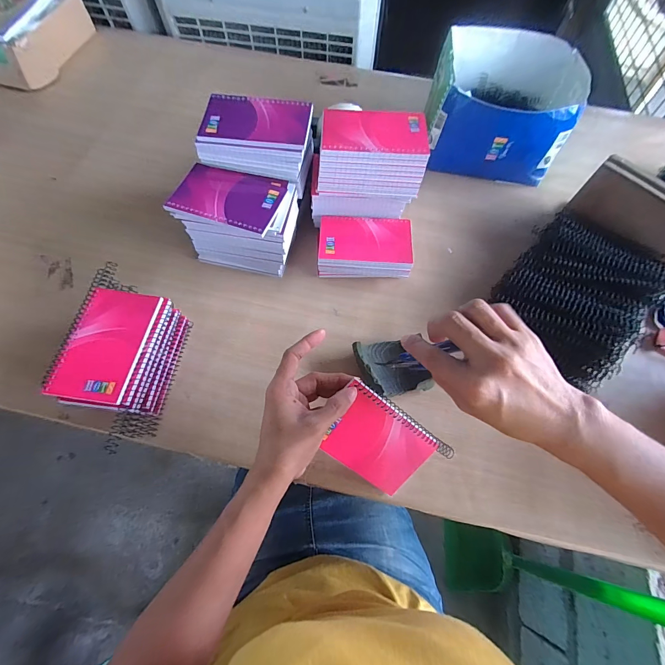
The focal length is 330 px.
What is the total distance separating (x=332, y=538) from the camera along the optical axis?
0.499 metres

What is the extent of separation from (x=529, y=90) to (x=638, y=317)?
469 millimetres

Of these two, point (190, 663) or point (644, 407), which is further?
point (644, 407)

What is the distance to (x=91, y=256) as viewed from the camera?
51.4 centimetres

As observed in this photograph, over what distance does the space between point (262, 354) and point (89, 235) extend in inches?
14.32

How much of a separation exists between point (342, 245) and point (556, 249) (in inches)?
11.64

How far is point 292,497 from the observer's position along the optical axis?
0.571 m

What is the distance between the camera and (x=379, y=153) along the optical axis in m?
0.405

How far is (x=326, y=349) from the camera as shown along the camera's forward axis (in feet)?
1.500

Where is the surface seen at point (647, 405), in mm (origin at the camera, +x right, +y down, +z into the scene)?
(420, 98, 442)

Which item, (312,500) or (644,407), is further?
(312,500)

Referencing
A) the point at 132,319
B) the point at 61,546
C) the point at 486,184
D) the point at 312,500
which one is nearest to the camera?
the point at 132,319

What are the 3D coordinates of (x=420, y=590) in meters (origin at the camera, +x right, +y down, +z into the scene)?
(0.127, 0.372, 0.478)

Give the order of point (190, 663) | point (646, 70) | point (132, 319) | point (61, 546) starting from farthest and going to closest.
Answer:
point (61, 546)
point (646, 70)
point (132, 319)
point (190, 663)

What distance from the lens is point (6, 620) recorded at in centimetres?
108.1

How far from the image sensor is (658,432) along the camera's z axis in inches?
17.13

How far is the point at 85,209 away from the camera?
56.5cm

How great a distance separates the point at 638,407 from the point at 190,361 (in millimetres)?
599

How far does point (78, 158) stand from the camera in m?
0.621

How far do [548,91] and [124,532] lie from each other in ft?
5.615

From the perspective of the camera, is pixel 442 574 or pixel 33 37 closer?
pixel 33 37

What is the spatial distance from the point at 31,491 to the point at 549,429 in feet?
5.609

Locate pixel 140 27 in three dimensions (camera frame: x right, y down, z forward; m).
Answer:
(-0.476, -0.755, 0.822)
